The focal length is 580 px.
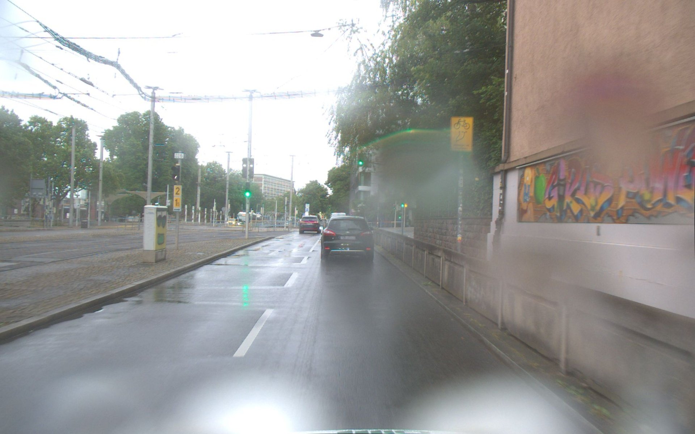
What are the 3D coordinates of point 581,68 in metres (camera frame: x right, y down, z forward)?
(4.13, -2.51, 10.57)

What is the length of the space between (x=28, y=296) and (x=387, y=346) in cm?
635

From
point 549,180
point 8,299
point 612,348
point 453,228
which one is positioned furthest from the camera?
point 453,228

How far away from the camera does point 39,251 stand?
21.1m

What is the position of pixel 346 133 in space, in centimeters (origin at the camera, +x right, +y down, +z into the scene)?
(-37, -412, 3148)

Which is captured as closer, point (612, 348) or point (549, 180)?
point (612, 348)

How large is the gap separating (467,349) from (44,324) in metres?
5.54

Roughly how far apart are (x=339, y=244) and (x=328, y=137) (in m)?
14.1

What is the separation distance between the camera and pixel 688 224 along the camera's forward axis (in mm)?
7059

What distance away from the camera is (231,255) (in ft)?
72.1

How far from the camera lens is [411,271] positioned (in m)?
15.7

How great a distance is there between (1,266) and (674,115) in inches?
580

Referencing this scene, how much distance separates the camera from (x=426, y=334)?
25.2 ft

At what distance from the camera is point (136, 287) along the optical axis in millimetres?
11430

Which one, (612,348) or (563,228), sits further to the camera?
(563,228)

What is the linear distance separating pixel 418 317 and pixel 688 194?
4.02 metres

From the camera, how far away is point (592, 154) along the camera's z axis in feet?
32.0

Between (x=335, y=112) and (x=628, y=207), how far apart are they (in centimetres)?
2799

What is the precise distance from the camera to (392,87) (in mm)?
26753

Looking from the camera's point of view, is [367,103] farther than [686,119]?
Yes

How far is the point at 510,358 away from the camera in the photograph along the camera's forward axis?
20.8 feet

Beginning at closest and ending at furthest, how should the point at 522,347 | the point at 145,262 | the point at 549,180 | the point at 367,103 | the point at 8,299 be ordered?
the point at 522,347 < the point at 8,299 < the point at 549,180 < the point at 145,262 < the point at 367,103

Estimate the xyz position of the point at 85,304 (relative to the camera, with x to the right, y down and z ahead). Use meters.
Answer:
(-4.22, 1.36, 9.22)
